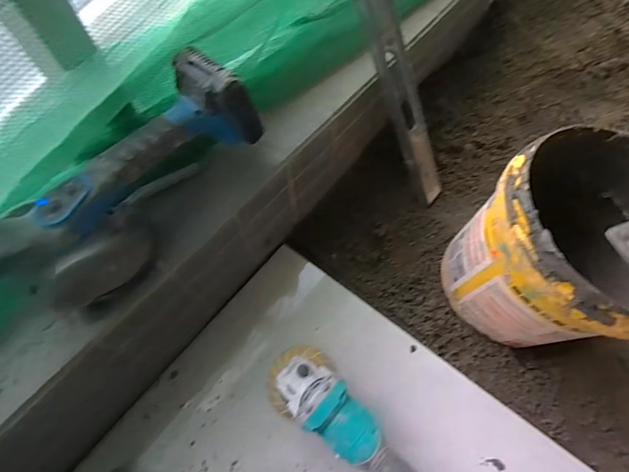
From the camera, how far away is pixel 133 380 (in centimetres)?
47.2

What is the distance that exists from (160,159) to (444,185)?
1.650 feet

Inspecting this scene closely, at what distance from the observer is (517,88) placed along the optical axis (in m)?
0.700

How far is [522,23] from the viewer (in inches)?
30.14

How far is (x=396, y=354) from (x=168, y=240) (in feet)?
1.157

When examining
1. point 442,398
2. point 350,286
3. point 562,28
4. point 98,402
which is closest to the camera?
point 98,402

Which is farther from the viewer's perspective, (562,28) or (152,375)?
(562,28)

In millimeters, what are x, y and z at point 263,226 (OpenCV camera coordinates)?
(-73, -14, 527)

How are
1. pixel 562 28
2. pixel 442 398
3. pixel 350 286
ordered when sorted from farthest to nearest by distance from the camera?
pixel 562 28 → pixel 350 286 → pixel 442 398

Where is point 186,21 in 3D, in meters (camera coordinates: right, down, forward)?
(-0.129, -0.218, 0.375)

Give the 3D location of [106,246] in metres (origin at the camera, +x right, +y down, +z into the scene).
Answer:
(-0.203, 0.011, 0.366)

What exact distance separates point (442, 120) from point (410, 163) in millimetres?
157

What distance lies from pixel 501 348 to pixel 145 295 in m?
0.492

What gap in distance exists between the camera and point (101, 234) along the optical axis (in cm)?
37.0

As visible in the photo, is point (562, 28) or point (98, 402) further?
point (562, 28)

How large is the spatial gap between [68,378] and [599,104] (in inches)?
40.42

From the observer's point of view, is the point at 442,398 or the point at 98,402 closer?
the point at 98,402

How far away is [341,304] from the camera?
568 mm

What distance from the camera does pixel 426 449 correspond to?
18.63 inches

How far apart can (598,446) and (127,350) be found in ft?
2.061

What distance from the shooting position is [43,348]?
0.381m

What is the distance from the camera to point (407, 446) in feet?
1.550

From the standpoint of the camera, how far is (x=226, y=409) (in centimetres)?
50.7
